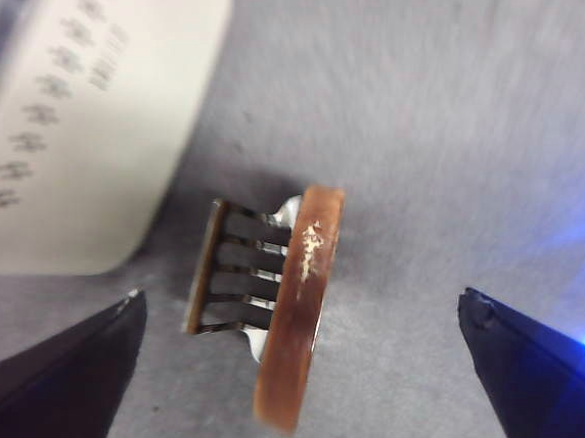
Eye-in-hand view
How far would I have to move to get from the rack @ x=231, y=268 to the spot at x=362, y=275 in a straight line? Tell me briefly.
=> I get 8.8 cm.
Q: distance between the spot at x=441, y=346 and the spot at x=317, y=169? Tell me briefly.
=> Estimated: 14.4 cm.
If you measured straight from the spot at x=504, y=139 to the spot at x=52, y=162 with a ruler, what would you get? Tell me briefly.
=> Just about 26.7 cm.
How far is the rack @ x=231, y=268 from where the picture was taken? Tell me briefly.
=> It's about 30.6 cm away.
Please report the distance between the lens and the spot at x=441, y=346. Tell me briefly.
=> 29.8 cm, roughly.
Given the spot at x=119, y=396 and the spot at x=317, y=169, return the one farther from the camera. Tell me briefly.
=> The spot at x=317, y=169 is more distant.
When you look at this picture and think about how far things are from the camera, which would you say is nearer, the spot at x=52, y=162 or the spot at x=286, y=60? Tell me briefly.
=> The spot at x=52, y=162 is closer.
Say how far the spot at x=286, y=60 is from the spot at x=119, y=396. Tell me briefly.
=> approx 29.1 cm
